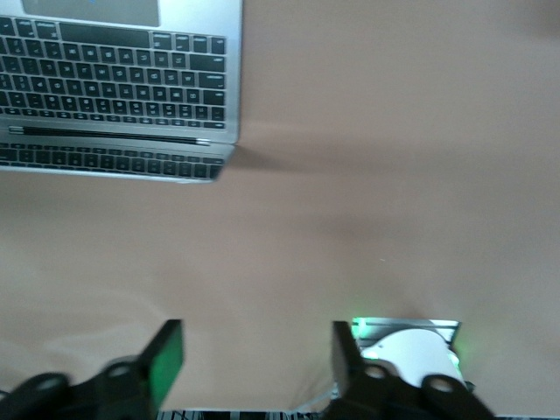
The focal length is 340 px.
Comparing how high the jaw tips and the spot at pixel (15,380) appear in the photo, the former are higher.
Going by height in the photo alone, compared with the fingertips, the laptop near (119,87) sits higher.
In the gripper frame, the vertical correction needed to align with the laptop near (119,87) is 17 cm up.
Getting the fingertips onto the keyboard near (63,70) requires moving 23 cm left, 19 cm up and 23 cm forward.
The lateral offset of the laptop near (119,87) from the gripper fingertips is 17 cm left.
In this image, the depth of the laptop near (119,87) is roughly 38 cm.
